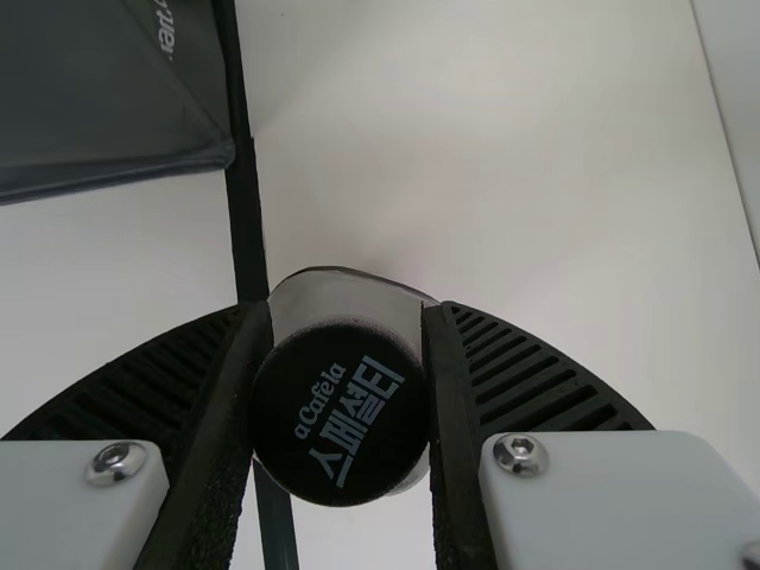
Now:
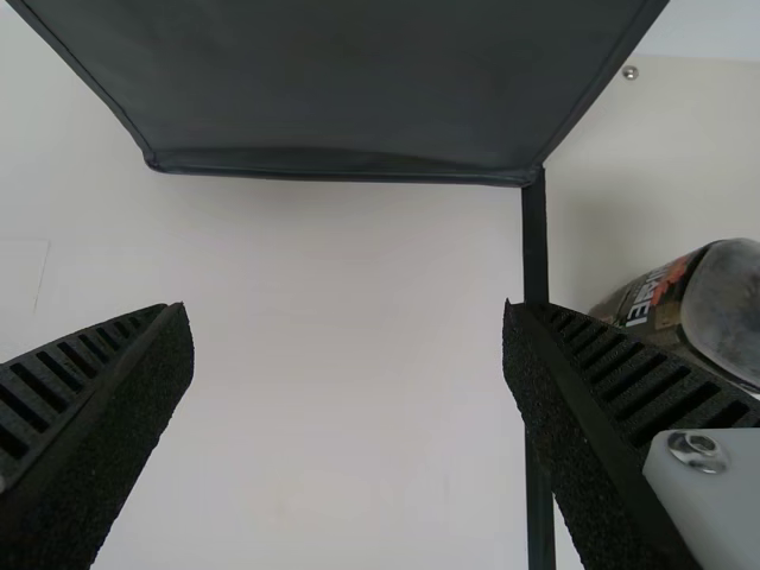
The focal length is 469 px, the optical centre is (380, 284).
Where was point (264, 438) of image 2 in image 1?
out of view
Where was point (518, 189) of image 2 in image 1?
[221, 171]
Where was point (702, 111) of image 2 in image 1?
[450, 24]
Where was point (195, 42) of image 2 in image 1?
out of view
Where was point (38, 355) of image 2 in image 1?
on the gripper
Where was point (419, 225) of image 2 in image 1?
[98, 243]
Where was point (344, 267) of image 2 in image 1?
[8, 316]
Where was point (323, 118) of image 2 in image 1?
out of view
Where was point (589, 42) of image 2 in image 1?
out of view
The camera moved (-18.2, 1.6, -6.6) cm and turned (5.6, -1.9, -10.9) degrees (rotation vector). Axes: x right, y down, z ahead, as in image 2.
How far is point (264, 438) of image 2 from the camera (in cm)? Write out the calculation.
In image 1: out of view, so can't triangulate
Depth by eye ~ 30.7 cm
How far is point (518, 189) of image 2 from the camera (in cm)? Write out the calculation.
In image 1: (221, 171)
Lens distortion: small
With the camera's turn undone = (221, 171) rotated by (-5.6, 1.9, 10.9) degrees = (260, 194)
Shift in x = 260 - 518 = -258 px
Pixels from centre = 260 - 380 = -120 px
Depth = (focal length * move right - pixels from centre * move ahead) / shift = (469 * (-18.2) - (-120) * (-6.6)) / (-258) = (-8535.8 - 792) / (-258) = -9327.8 / (-258) = 36.2 cm
